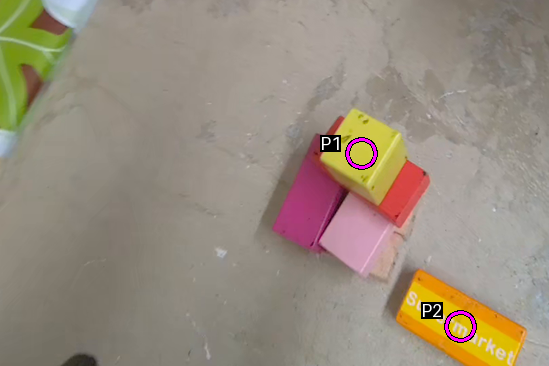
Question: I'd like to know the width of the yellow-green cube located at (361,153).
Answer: 4 cm.

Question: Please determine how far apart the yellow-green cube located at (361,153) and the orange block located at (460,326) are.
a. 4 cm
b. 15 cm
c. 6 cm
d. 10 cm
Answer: d

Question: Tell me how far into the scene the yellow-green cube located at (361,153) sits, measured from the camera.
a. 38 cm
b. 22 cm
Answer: b

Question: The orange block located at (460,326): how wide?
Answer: 3 cm.

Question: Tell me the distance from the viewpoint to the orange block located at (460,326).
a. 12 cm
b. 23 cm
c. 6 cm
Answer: b

